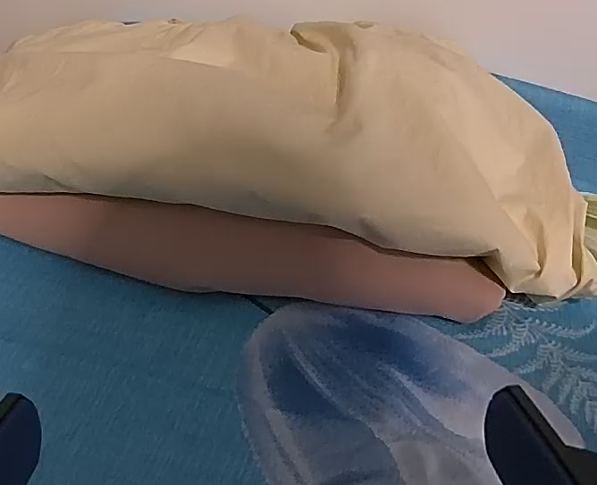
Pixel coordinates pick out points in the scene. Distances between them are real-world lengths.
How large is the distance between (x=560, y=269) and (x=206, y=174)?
6.64 inches

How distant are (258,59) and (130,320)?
0.519 feet

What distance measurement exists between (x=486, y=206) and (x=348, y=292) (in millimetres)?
72

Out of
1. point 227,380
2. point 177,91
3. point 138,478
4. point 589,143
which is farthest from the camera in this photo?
point 589,143

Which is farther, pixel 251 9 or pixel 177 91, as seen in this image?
pixel 251 9

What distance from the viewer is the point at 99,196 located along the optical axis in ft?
0.83

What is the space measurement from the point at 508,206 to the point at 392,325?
7.7 cm

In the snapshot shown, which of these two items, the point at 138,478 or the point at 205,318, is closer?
the point at 138,478

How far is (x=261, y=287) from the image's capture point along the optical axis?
0.794 feet

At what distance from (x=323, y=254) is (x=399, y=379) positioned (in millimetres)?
64

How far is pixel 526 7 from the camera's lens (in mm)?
381

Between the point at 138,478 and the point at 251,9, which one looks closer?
the point at 138,478

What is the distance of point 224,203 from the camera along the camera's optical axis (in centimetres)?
23.6

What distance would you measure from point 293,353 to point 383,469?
0.06 metres

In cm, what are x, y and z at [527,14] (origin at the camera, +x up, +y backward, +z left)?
(18.0, -38.4, -18.5)

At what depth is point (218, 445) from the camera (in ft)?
0.61

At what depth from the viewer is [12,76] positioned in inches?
12.00

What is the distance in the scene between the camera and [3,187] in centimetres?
25.7

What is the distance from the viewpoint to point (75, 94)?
0.868ft

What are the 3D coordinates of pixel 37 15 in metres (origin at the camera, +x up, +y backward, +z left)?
(0.235, -0.484, 0.266)

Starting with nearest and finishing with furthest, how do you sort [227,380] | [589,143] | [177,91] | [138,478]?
[138,478]
[227,380]
[177,91]
[589,143]

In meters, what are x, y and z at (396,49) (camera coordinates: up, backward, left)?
(0.107, -0.289, -0.056)

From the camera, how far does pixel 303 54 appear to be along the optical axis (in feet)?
0.97
